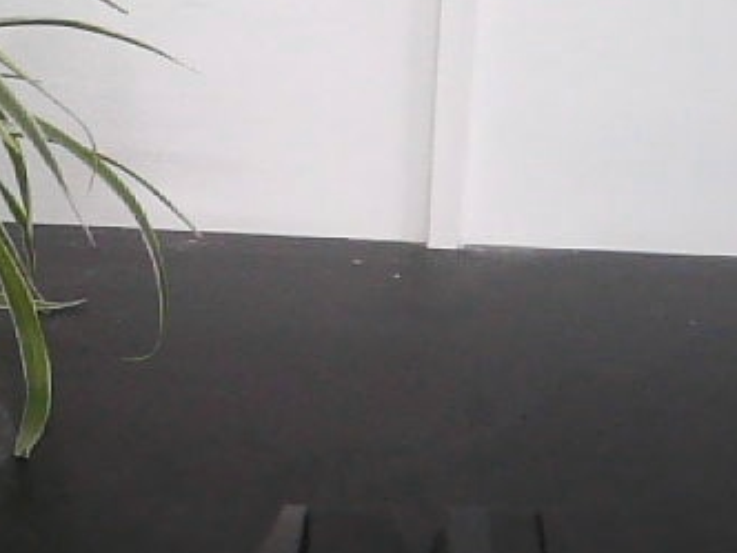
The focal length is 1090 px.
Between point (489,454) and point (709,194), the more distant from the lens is point (709,194).
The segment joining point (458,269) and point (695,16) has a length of 254 mm.
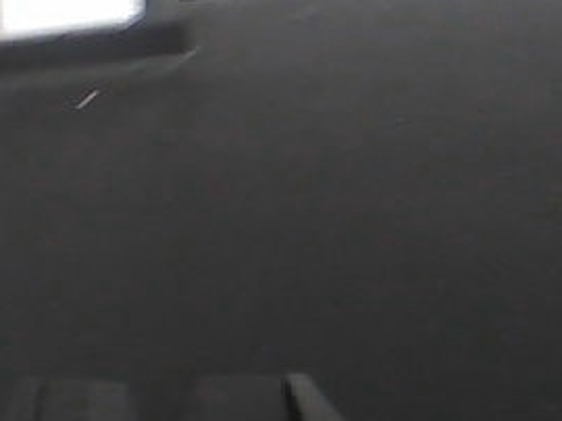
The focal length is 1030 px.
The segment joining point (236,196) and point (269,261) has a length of 54 mm.
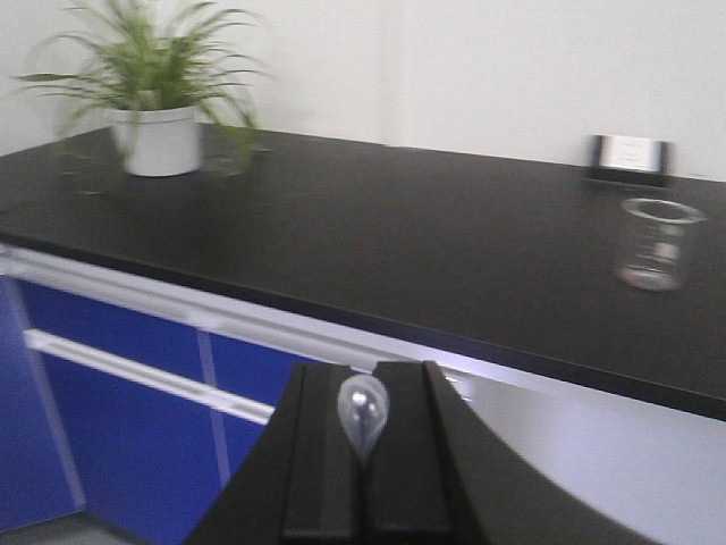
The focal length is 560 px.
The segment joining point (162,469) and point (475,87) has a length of 985 mm.
